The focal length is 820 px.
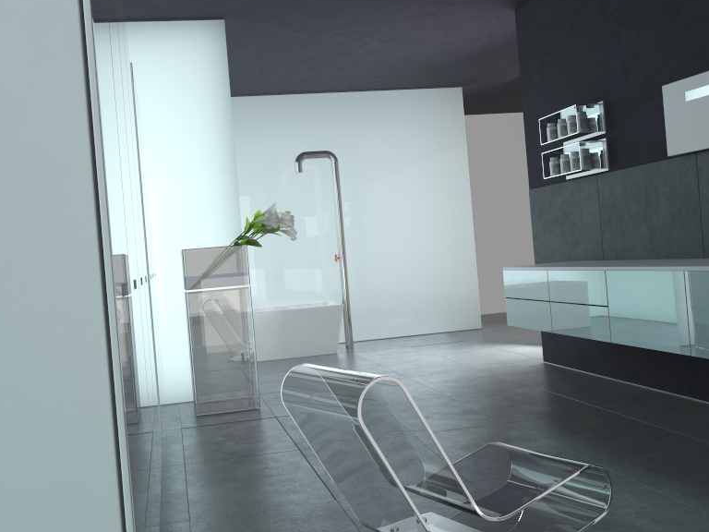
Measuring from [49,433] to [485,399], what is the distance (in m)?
5.72

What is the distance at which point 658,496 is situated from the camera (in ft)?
13.6

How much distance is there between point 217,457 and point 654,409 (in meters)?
3.22

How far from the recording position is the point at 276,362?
34.9 feet

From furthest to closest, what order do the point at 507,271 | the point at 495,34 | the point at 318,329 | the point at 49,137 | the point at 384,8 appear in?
the point at 318,329 → the point at 495,34 → the point at 384,8 → the point at 507,271 → the point at 49,137

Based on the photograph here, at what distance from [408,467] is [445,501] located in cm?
20

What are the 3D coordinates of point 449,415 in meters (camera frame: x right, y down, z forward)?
(0.74, 1.18, 6.50)

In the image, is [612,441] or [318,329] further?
[318,329]

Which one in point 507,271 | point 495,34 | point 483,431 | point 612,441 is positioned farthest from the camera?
point 495,34

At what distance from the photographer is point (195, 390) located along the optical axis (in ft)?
23.9

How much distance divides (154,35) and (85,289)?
6.89m

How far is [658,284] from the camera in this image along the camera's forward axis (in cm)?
542

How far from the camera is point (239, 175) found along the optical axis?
11973 millimetres

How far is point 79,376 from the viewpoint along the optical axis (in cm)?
164

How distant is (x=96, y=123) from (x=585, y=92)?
21.6 ft

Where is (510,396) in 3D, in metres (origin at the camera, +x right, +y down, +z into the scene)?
(1.34, 1.12, 7.07)

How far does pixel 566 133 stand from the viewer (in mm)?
7630

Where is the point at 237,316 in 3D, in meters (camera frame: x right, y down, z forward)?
(-1.06, 0.45, 7.36)

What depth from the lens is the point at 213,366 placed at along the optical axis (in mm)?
7315

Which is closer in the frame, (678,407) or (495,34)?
(678,407)

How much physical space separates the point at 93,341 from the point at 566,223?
6.96 meters

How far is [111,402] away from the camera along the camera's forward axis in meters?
1.66

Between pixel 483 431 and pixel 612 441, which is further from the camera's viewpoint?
pixel 483 431
